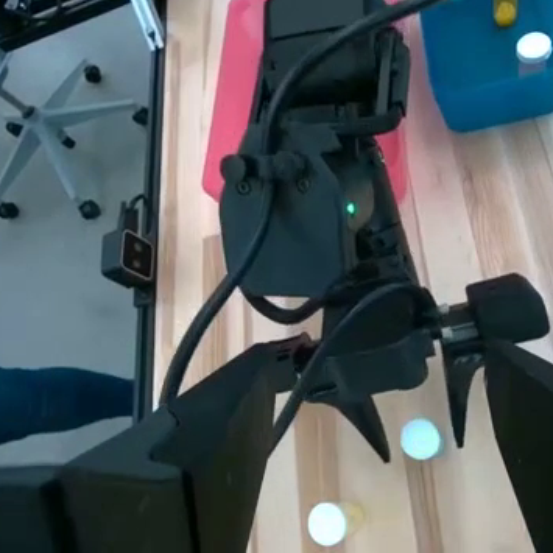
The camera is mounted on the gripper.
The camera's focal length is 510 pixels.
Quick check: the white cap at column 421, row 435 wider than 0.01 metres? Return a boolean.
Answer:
True
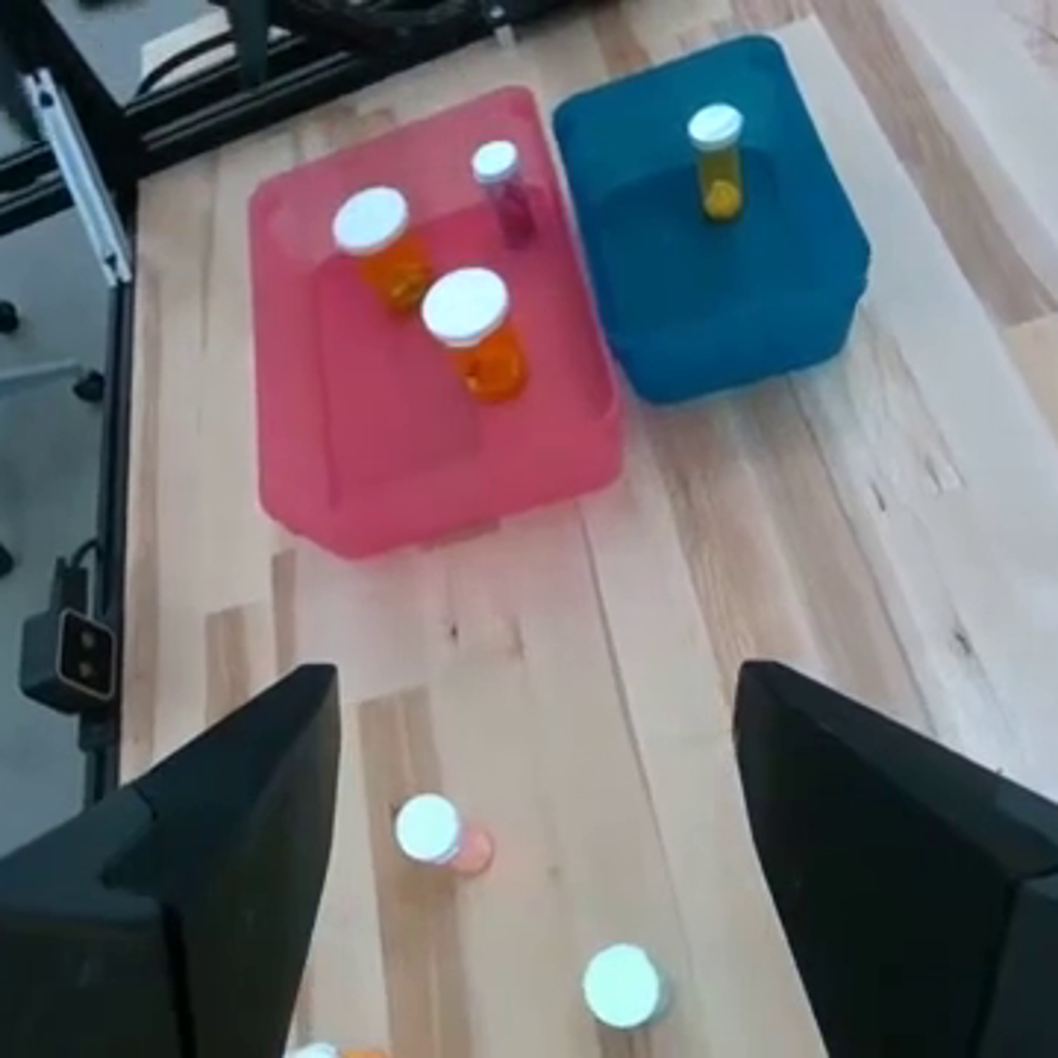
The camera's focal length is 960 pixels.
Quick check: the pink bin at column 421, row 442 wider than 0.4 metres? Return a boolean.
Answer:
False
